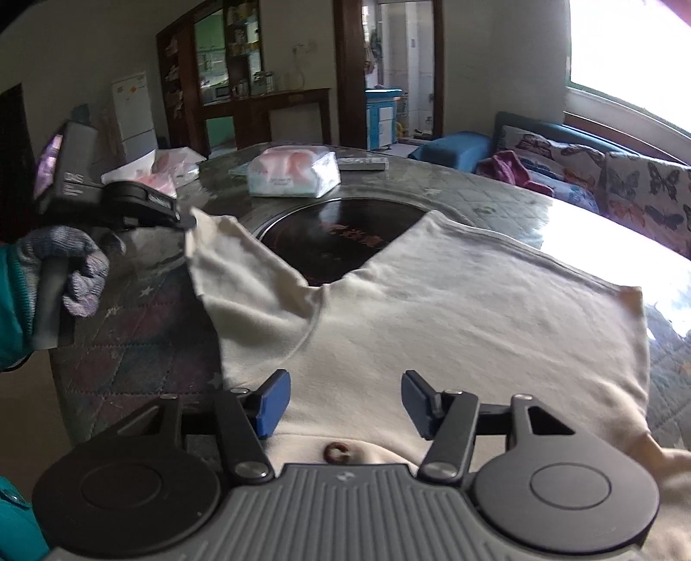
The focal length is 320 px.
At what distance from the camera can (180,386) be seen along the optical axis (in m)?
0.20

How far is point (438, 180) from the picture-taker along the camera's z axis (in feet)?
1.69

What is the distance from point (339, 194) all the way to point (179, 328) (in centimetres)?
31.6

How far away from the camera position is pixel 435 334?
0.23 metres

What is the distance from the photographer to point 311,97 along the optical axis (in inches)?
85.29

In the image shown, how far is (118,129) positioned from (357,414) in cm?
451.1

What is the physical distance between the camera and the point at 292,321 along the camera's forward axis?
248mm

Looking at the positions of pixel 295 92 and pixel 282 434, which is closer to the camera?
pixel 282 434

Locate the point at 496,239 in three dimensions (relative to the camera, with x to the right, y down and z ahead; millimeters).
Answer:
(174, -68, 335)

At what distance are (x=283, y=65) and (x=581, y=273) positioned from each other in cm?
291.7

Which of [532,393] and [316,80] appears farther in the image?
[316,80]

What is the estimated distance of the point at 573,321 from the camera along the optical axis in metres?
0.23

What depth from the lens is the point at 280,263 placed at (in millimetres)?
315

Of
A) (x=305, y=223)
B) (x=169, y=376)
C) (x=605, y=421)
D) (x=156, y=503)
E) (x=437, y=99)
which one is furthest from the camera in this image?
(x=437, y=99)

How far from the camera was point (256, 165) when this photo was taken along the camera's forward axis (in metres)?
0.45

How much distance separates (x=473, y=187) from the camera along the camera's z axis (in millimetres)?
493

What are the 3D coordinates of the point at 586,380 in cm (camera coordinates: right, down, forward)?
(17.6, 6.0, 18.0)

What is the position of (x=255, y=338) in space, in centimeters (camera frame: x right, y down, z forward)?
(-6.7, 3.0, 23.2)

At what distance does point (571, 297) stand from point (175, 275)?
0.41m

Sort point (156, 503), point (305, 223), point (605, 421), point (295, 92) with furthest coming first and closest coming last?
point (295, 92) → point (305, 223) → point (605, 421) → point (156, 503)

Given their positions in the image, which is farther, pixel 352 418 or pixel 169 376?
pixel 169 376

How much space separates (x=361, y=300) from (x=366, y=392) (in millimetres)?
92

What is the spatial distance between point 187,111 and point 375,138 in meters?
2.63
